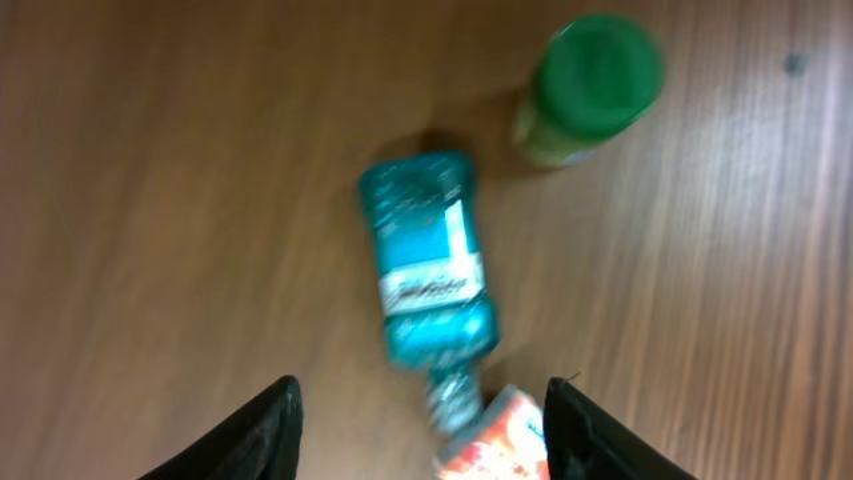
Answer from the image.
The gripper-frame vertical offset from the gripper line to the small red packet at pixel column 496, row 451 comes out to 5.8 in down.
The approach depth from the fingertips to the small red packet at pixel column 496, row 451 is about 4.2 in.
The small red packet at pixel column 496, row 451 lies to the gripper's right.
